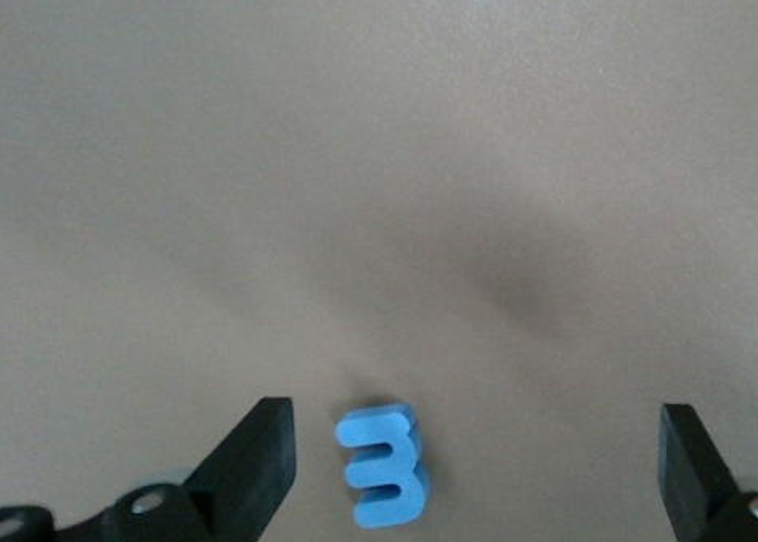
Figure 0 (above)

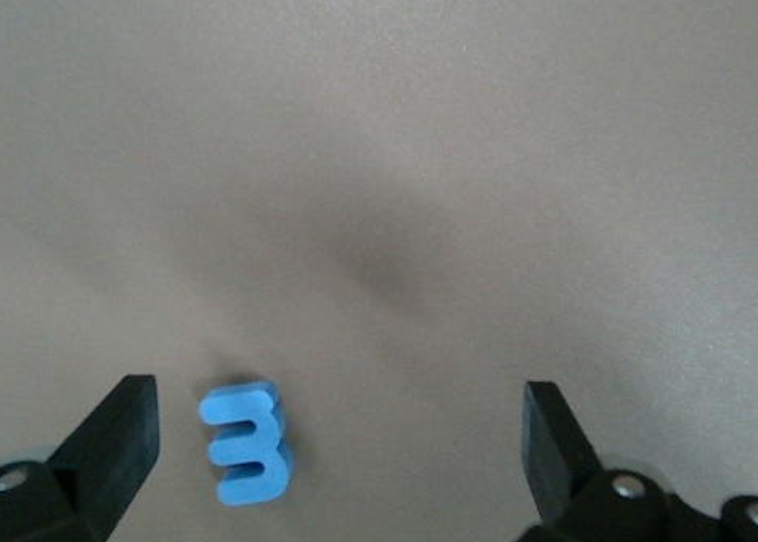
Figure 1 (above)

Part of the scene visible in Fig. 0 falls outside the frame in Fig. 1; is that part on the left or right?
Left
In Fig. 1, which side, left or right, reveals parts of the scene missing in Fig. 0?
Right
